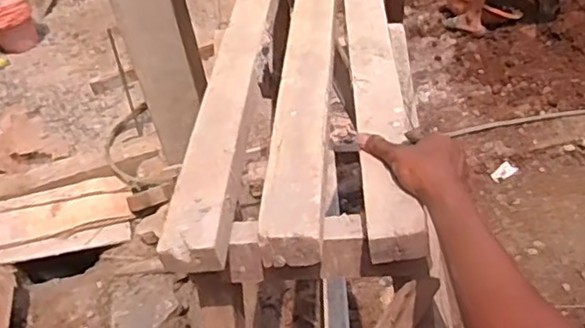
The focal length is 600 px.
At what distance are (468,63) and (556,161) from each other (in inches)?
28.70

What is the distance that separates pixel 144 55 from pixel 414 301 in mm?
1218

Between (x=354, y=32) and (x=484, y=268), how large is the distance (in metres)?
0.52

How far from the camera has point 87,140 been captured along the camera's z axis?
108.80 inches

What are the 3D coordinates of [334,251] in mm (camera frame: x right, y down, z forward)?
(50, 102, 704)

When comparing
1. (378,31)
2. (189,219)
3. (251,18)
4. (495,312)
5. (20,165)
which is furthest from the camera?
(20,165)

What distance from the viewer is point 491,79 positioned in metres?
2.68

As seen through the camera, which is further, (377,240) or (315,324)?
(315,324)

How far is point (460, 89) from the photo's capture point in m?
2.64

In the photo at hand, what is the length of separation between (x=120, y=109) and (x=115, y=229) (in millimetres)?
699

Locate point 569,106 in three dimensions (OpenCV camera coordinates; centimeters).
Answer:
(117.7, -24.6, 248.7)

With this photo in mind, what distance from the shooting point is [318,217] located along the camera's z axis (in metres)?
0.66

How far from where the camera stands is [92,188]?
2521mm

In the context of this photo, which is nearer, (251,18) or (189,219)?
(189,219)

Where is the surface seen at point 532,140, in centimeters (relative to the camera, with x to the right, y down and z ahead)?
(96.6, -9.5, 236.0)

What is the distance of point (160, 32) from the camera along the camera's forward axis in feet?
5.50

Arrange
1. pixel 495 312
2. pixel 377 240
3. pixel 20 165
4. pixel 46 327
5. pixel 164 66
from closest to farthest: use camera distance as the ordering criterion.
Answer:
pixel 495 312, pixel 377 240, pixel 164 66, pixel 46 327, pixel 20 165

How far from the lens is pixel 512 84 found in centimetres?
262.0

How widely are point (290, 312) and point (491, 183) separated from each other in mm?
900

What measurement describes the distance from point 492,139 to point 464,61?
1.912 ft

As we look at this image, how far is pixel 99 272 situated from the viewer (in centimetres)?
223.5

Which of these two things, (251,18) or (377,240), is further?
(251,18)

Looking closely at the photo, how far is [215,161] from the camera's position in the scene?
771 mm
